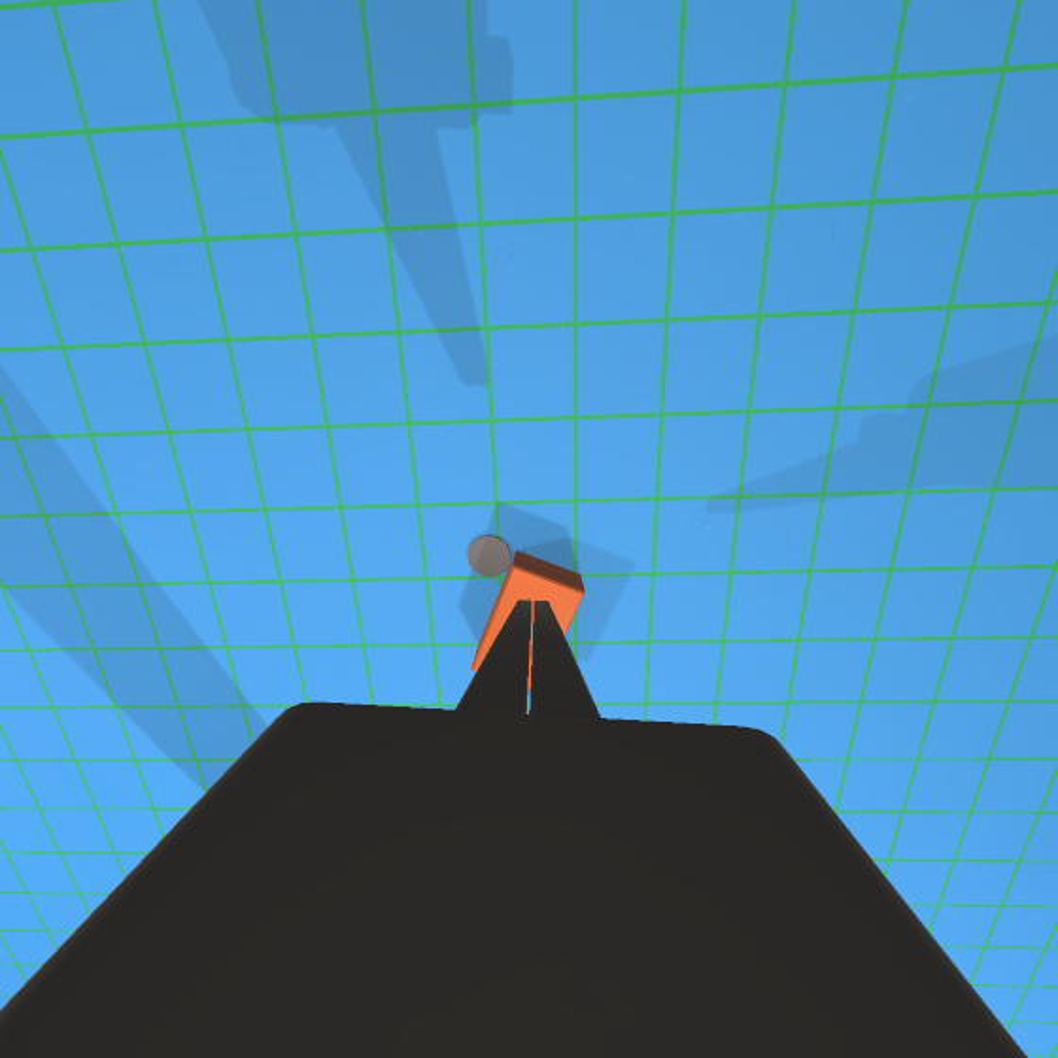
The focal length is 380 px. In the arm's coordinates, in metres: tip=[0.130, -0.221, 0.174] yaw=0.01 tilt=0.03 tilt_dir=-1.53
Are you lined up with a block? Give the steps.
Block: pixel (531, 586)
Spot straight below the gripper: (535, 547)
Offset right in the image ≈ -0.001 m
Offset up in the image ≈ -0.013 m
Image right, in the arm's axes = (cos(yaw), sin(yaw)) = (cos(0.01), sin(0.01)) = (1.000, 0.010)
Image up, in the arm's axes = (-sin(yaw), cos(yaw)) = (-0.010, 1.000)
Move = offset right * image right + offset up * image up = -0.001 * (1.000, 0.010) + (-0.013) * (-0.010, 1.000) = (-0.001, -0.013) m
New position = tip + move = (0.130, -0.221) + (-0.001, -0.013) = (0.129, -0.234) m
Length of the move = sqrt((-0.001)^2 + (-0.013)^2) = 0.013 m
Lined up (within 0.02 m)? 0.013 < 0.02, so yes
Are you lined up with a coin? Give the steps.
Coin: pixel (490, 556)
Spot straight below the gripper: (535, 547)
Offset right in the image ≈ -0.027 m
Offset up in the image ≈ -0.007 m
Image right, in the arm's axes = (cos(yaw), sin(yaw)) = (cos(0.01), sin(0.01)) = (1.000, 0.010)
Image up, in the arm's axes = (-sin(yaw), cos(yaw)) = (-0.010, 1.000)
Move = offset right * image right + offset up * image up = -0.027 * (1.000, 0.010) + (-0.007) * (-0.010, 1.000) = (-0.027, -0.007) m
New position = tip + move = (0.130, -0.221) + (-0.027, -0.007) = (0.103, -0.228) m
Length of the move = sqrt((-0.027)^2 + (-0.007)^2) = 0.028 m
Lined up (within 0.02 m)? 0.028 >= 0.02, so no
